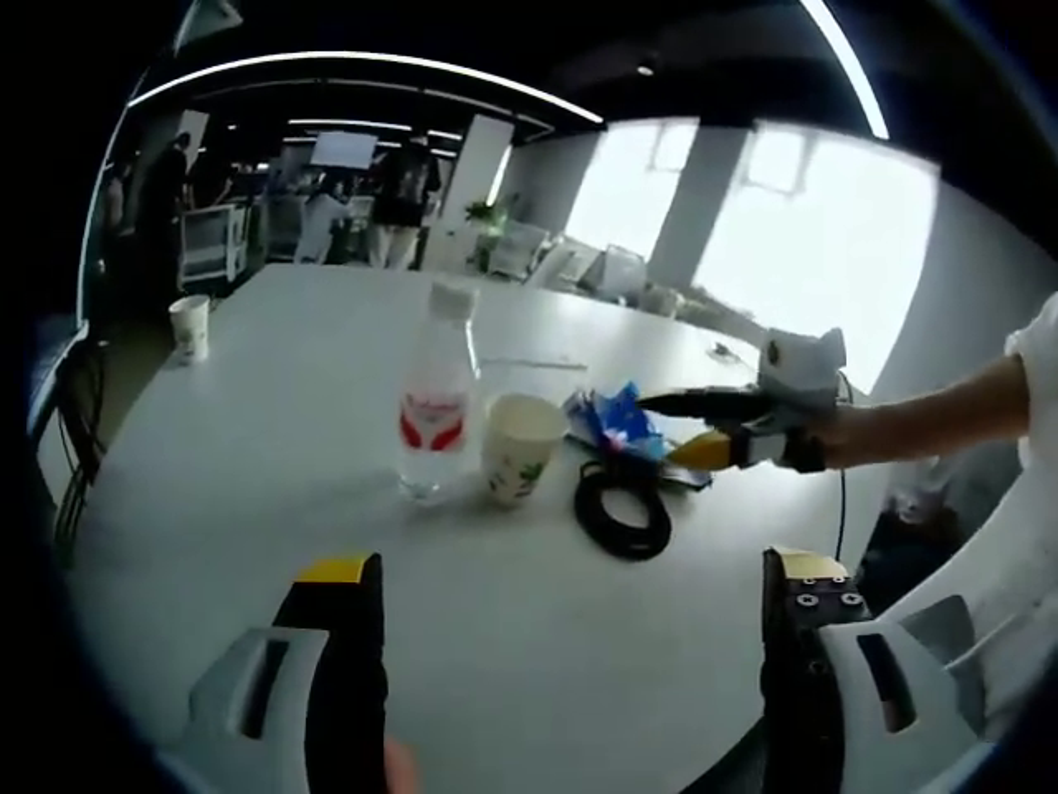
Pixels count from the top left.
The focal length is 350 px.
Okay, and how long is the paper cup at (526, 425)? Roughly 9.5 centimetres
